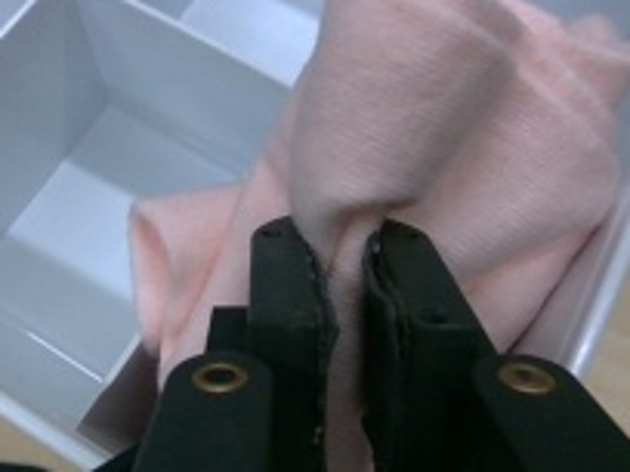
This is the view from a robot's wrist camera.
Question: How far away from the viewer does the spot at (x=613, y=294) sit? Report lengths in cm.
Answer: around 10.3 centimeters

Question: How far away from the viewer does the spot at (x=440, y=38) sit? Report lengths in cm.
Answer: around 8.2 centimeters

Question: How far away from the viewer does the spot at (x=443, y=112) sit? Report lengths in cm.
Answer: around 8.7 centimeters

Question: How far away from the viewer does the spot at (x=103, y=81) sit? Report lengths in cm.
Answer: around 18.0 centimeters

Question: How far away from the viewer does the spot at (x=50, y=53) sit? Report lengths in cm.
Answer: around 15.3 centimeters

